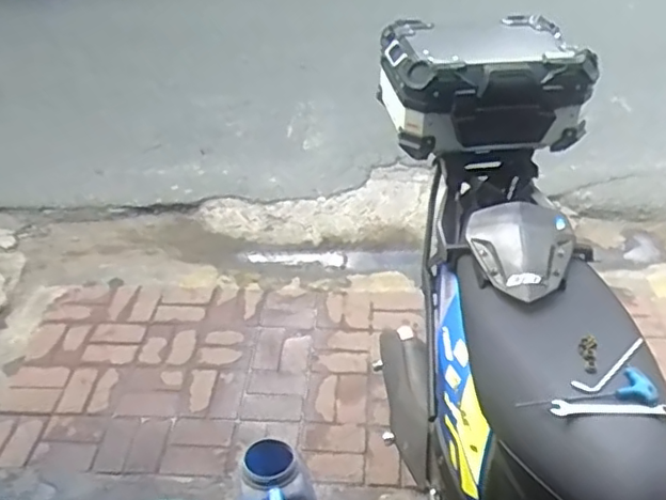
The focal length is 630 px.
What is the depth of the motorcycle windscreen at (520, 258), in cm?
120.4
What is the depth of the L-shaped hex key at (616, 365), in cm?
102.3
